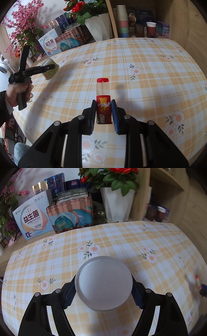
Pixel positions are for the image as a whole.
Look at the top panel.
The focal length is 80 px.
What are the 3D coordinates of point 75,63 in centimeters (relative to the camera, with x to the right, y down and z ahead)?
(-12.3, -8.5, 33.2)

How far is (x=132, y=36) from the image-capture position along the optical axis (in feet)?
1.49

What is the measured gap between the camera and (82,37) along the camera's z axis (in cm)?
50.0

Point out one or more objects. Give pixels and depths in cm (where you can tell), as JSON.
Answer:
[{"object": "cloth", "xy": [142, 64], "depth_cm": 23.4}, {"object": "wooden shelf", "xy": [168, 19]}]

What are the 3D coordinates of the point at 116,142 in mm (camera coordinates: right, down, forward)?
(24, 116, 121)

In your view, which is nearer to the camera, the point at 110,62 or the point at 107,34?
the point at 110,62

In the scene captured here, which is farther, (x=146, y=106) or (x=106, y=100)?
(x=146, y=106)

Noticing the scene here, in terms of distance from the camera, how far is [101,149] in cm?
11.8

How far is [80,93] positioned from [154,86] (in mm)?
201

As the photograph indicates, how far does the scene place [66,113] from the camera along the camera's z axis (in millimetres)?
188

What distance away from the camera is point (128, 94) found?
0.18 metres

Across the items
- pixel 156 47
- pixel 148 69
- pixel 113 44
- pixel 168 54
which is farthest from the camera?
pixel 113 44

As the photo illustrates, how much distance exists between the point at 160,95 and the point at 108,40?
0.39 m

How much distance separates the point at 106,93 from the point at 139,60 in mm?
193

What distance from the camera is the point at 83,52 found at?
0.39 meters

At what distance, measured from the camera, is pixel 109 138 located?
0.427 ft

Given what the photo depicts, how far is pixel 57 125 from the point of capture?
60 mm

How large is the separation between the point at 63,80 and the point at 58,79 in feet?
0.12
